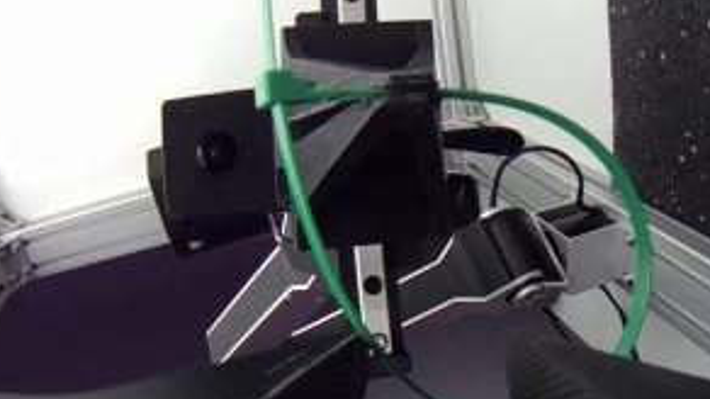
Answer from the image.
- Distance of the spot at column 83, row 88 from the lens (inches)?
- 28.0 inches
- Distance of the spot at column 434, row 88 from the lens (inches)?
- 4.0 inches
- Distance of the spot at column 203, row 57 from the lens (inches)?
- 28.9 inches
- Distance of the spot at column 217, row 181 from the lens (inches)?
- 7.9 inches
- Distance of the spot at column 363, row 147 from the lens (inches)?
- 4.7 inches
- Distance of the spot at column 703, row 198 from the lens (inches)?
- 14.0 inches
